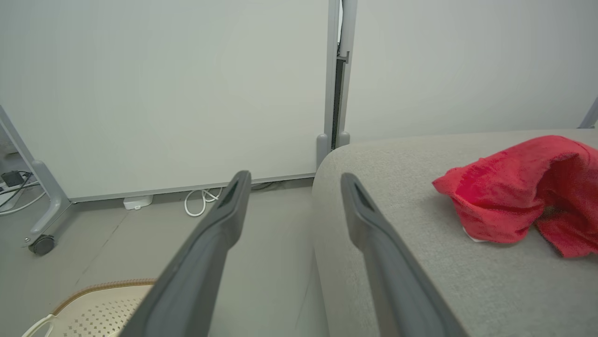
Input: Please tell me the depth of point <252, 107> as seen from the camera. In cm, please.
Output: About 71.7cm.
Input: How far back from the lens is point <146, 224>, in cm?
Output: It's about 78.9cm away.
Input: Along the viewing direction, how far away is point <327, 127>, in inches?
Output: Maybe 31.1in.
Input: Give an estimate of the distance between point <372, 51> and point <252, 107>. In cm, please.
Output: It's about 40.1cm.
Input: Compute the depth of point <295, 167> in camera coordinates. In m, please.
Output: The camera is 0.861m from point <295, 167>.
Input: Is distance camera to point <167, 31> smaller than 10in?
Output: No.
